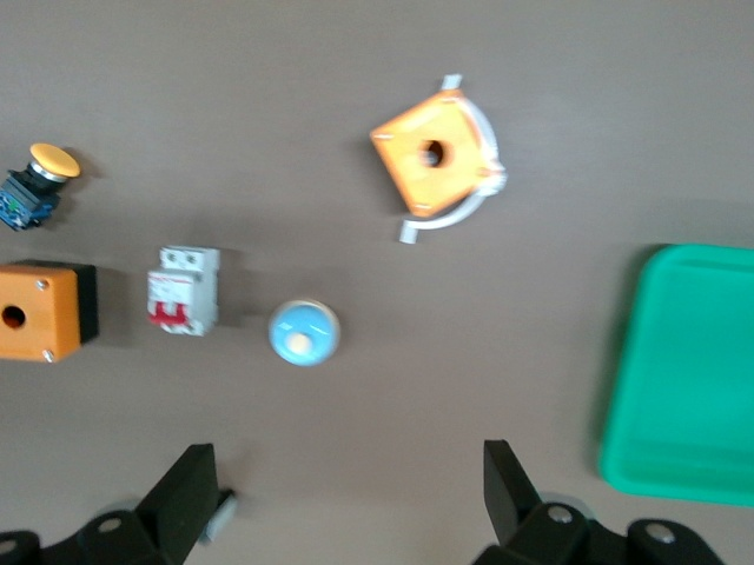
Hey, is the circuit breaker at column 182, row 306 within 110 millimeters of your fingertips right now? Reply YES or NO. NO
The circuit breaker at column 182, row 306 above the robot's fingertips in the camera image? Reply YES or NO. YES
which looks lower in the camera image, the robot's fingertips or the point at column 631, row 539 the point at column 631, row 539
